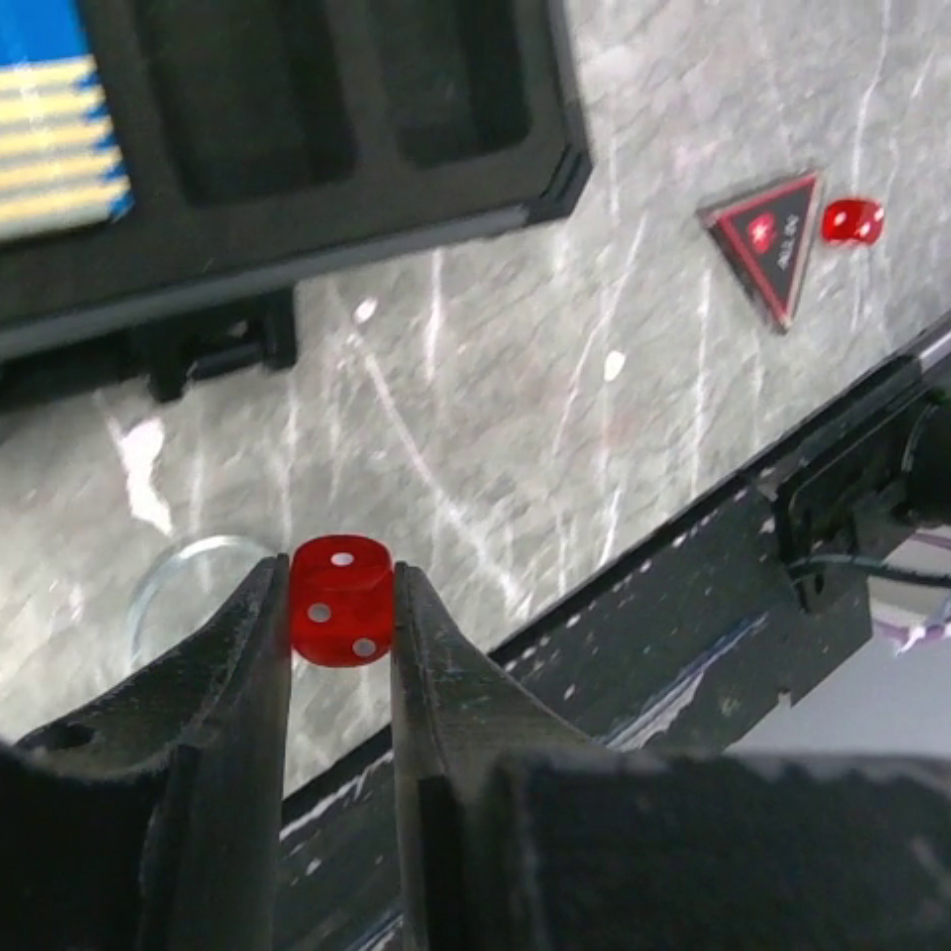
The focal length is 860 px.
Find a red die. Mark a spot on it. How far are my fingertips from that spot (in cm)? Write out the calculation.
Where the fingertips would meet: pixel (346, 581), depth ≈ 14.9 cm
Red die: pixel (339, 565), depth ≈ 14.9 cm
Forward = object depth − fingertip depth = 14.9 − 14.9 = 0.0 cm
Right of the fingertips ≈ -0.1 cm
Down from the fingertips ≈ -0.3 cm
Straight-line distance = √(forward² + right² + down²) = √(0.0² + (-0.1)² + (-0.3)²) = 0.3 cm
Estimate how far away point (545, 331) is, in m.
0.301
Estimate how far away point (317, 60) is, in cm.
18.7
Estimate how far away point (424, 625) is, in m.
0.110
